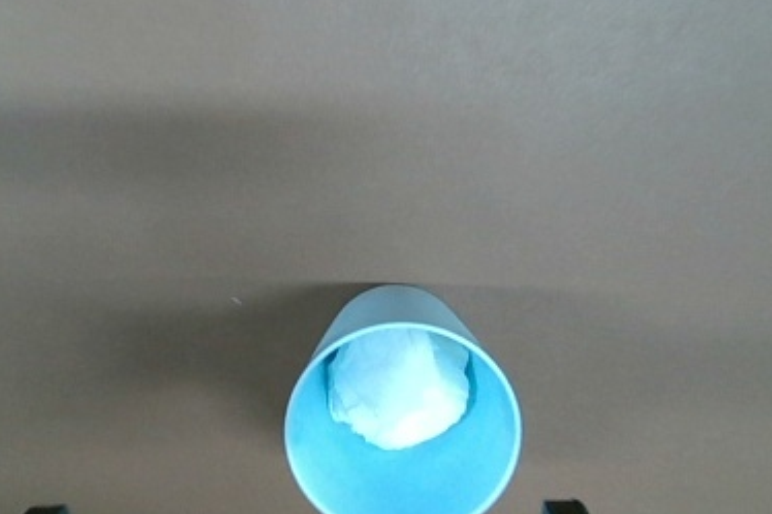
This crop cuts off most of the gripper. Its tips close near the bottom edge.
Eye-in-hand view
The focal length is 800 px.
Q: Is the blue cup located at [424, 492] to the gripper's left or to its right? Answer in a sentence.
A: Relative to my fingers, the blue cup located at [424, 492] is on my right.
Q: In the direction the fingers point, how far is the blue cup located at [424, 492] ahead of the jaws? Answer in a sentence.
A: The blue cup located at [424, 492] lies ahead of the gripper tips, along the gripper axis, by 4.5 in.
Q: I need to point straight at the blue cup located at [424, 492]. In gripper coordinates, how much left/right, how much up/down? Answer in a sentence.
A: The alignment correction needed for the blue cup located at [424, 492] in the gripper's own frame is 1.3 in right and 2.0 in down.
